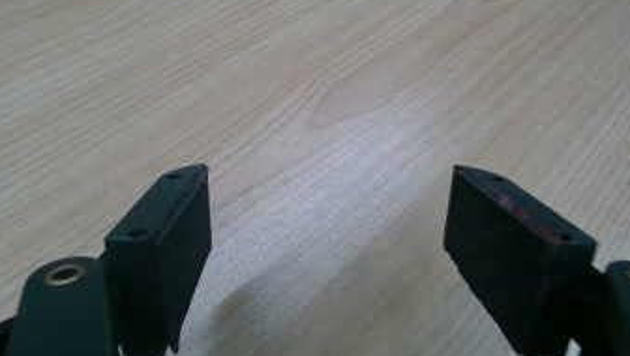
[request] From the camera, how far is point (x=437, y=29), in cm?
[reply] 19.5
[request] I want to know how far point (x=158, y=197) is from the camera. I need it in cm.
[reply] 8.0
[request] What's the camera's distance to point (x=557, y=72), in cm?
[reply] 17.9
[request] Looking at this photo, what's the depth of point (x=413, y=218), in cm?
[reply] 13.4
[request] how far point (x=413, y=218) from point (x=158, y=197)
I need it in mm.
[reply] 84
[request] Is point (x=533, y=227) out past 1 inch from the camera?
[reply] Yes.
